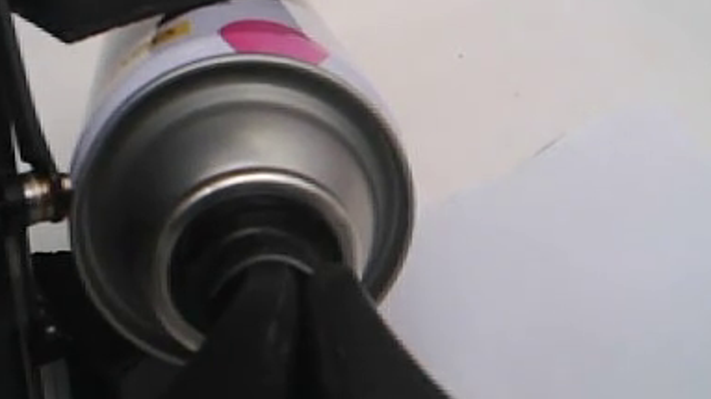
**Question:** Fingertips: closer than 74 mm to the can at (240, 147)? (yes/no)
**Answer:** Yes.

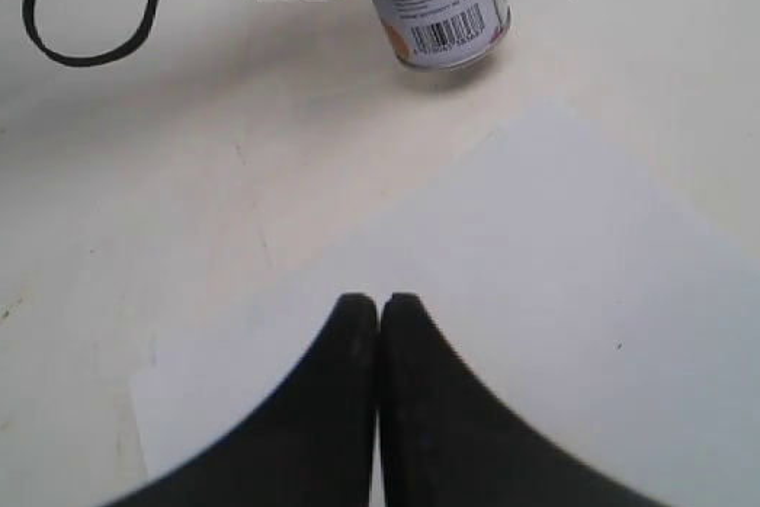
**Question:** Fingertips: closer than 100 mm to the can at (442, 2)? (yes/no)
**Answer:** No.

